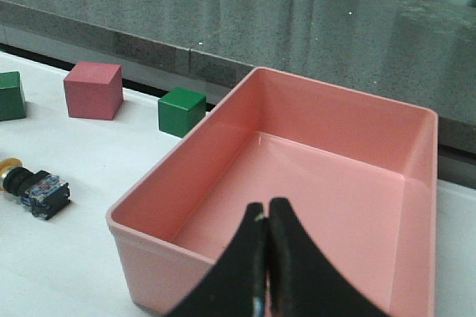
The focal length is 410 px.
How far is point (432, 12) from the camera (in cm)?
95.2
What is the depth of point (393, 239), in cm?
44.9
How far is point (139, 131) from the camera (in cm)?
57.1
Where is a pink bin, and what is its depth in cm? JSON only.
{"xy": [348, 154], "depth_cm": 56.2}
